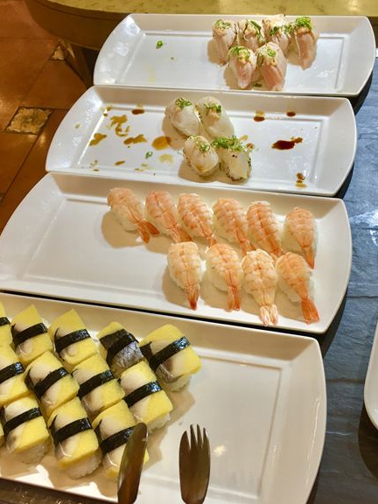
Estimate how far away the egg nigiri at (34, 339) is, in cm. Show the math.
Endpoints: (17, 314), (40, 355)
Actual size ≈ 4.7 cm
Size in the image = √((40 − 17)² + (355 − 314)²) = 47 px
Focal length ≈ 590 px
Depth = focal length × actual size / size in the image = 590 × 4.7 / 47 = 59.0 cm
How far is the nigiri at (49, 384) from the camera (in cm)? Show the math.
Endpoints: (34, 359), (64, 403)
Actual size ≈ 5.1 cm
Size in the image = √((64 − 34)² + (403 − 359)²) = 53 px
Depth = focal length × actual size / size in the image = 590 × 5.1 / 53 = 56.8 cm
